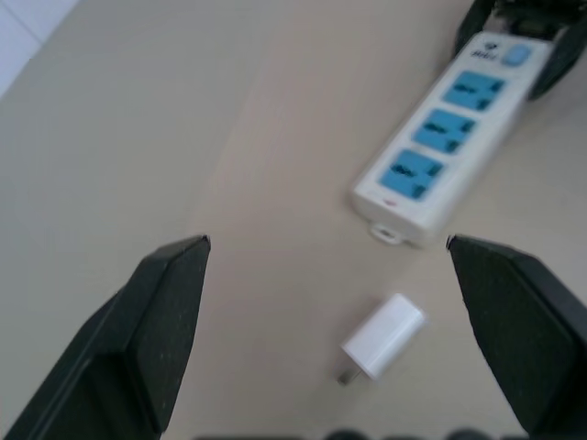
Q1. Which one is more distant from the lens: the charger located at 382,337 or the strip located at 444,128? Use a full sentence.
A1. Of the pair the charger located at 382,337 and the strip located at 444,128, the one farther out is the strip.

